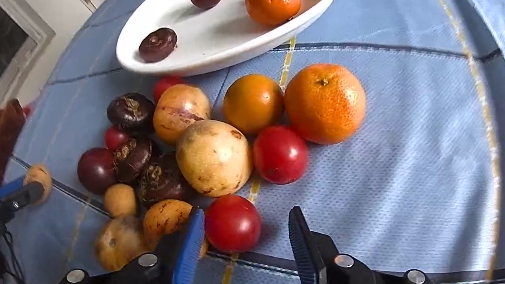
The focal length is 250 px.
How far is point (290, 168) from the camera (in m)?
0.127
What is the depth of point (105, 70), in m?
0.298
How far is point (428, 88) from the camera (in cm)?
13.8
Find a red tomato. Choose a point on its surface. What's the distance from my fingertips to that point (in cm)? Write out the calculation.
Where the fingertips would meet: at (249, 219), depth ≈ 12.9 cm
Red tomato: at (232, 223), depth ≈ 12.0 cm
Ahead = object depth - fingertip depth = 12.0 - 12.9 = -0.9 cm
Right of the fingertips ≈ -0.9 cm
Down from the fingertips ≈ 0.0 cm
Total distance = √(ahead² + right² + down²) = √((-0.9)² + (-0.9)² + 0.0²) = 1.3 cm
